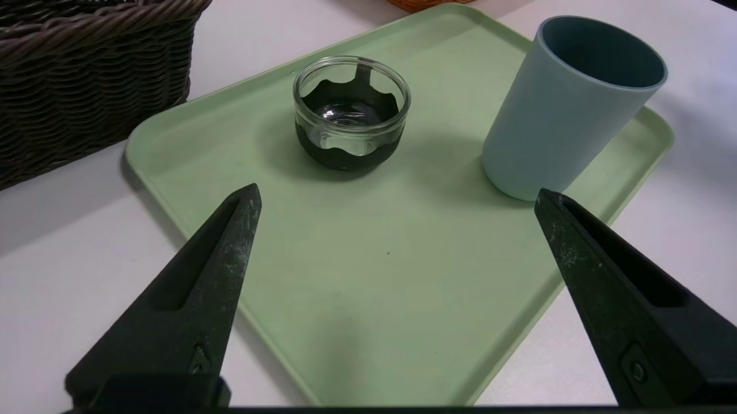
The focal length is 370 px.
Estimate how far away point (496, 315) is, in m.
0.21
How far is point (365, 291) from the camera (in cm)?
21.4
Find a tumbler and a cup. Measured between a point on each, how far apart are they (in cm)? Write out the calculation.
Tumbler: pixel (564, 109), depth ≈ 20.0 cm
Cup: pixel (350, 115), depth ≈ 27.7 cm
Offset across the image ≈ 12.0 cm
Depth offset = 27.7 − 20.0 = 7.7 cm
Total distance = √(offset across the image² + depth offset²) = √(12.0² + 7.7²) = 14.3 cm
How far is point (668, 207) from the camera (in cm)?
28.6
